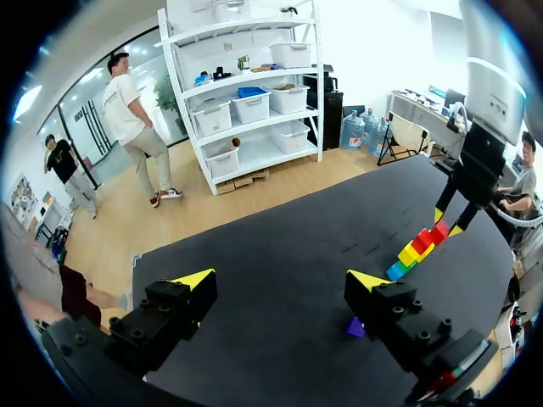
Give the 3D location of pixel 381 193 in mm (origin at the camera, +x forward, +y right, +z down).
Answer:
(458, 295, -39)

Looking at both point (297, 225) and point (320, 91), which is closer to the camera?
point (297, 225)

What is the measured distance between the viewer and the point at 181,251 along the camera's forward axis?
1.258 feet

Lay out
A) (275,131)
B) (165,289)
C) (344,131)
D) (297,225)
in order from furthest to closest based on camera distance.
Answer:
(344,131) > (275,131) > (297,225) > (165,289)

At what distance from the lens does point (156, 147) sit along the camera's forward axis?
1.204 metres

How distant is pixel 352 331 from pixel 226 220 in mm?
1307

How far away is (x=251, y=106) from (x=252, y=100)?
0.049 m

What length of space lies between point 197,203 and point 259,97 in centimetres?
108.0

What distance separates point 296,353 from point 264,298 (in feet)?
0.407

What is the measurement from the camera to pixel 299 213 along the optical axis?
0.437 metres

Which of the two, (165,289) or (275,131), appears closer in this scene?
(165,289)

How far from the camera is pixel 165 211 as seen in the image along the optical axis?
152.5cm

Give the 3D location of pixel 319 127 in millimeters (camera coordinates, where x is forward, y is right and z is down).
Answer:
(1547, 376, -755)

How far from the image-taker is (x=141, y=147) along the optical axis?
3.620 feet

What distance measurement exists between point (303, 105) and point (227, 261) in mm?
1453

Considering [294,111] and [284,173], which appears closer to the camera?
[294,111]

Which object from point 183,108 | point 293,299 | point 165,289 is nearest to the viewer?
point 165,289

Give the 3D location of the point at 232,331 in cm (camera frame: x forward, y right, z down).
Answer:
(26.1, -8.6, 22.9)

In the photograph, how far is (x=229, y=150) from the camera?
4.678ft

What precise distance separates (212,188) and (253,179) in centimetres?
40.2

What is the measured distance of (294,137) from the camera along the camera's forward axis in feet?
5.077

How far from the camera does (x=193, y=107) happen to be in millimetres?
1247

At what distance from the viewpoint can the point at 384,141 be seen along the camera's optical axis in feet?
5.038
